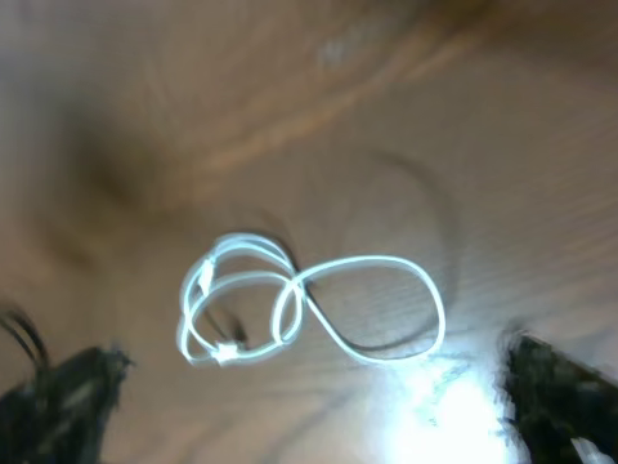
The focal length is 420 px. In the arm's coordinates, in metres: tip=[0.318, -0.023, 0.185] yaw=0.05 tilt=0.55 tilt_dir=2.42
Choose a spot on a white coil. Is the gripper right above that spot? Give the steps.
White coil: at (206, 285)
Where the gripper would land: (420, 268)
Gap right in the picture ≈ -0.170 m
Gap up in the picture ≈ -0.025 m
Picture right, in the arm's axes = (cos(yaw), sin(yaw)) = (cos(0.05), sin(0.05)) = (0.999, 0.050)
Picture up, in the arm's axes = (-sin(yaw), cos(yaw)) = (-0.050, 0.999)
Move = gap right × picture right + gap up × picture up = -0.170 × (0.999, 0.050) + (-0.025) × (-0.050, 0.999) = (-0.169, -0.033) m
Target = tip + move = (0.318, -0.023) + (-0.169, -0.033) = (0.149, -0.056) m
Length of the move = √((-0.169)² + (-0.033)²) = 0.172 m
Lined up (within 0.02 m)? 0.172 ≥ 0.02, so no
